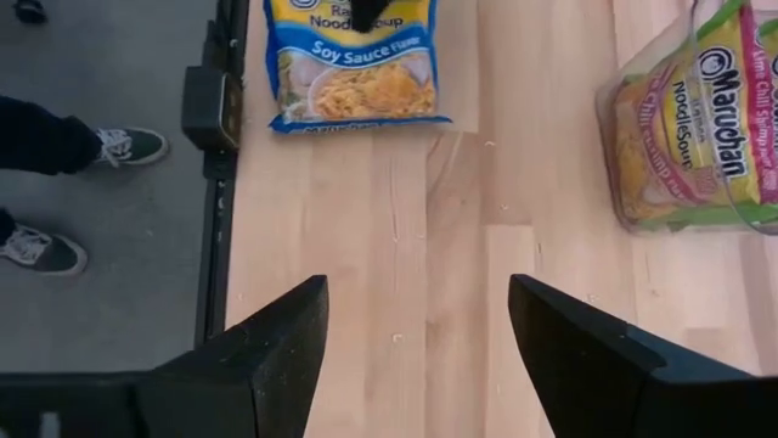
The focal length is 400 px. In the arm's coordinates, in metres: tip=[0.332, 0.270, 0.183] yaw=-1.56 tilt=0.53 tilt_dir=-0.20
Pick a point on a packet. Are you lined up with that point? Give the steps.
Packet: at (353, 78)
Spot straight below the gripper: (368, 285)
Offset right in the image ~ -0.015 m
Offset up in the image ~ 0.147 m
Image right, in the arm's axes = (cos(yaw), sin(yaw)) = (cos(-1.56), sin(-1.56)) = (0.011, -1.000)
Image up, in the arm's axes = (-sin(yaw), cos(yaw)) = (1.000, 0.011)
Move = offset right * image right + offset up * image up = -0.015 * (0.011, -1.000) + 0.147 * (1.000, 0.011) = (0.147, 0.017) m
New position = tip + move = (0.332, 0.270) + (0.147, 0.017) = (0.479, 0.287) m
Length of the move = sqrt(0.147**2 + 0.017**2) = 0.148 m
Lined up (within 0.02 m)? 0.148 >= 0.02, so no
